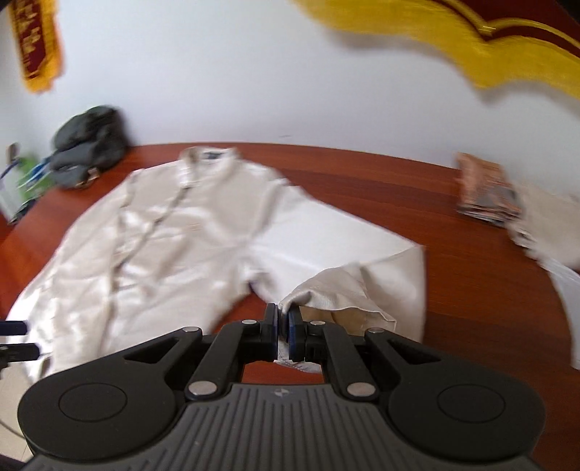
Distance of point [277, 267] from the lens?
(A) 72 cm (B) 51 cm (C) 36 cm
(C) 36 cm
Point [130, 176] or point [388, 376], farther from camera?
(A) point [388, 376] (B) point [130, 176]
(B) point [130, 176]
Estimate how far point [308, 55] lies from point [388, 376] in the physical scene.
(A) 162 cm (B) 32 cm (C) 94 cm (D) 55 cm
(D) 55 cm
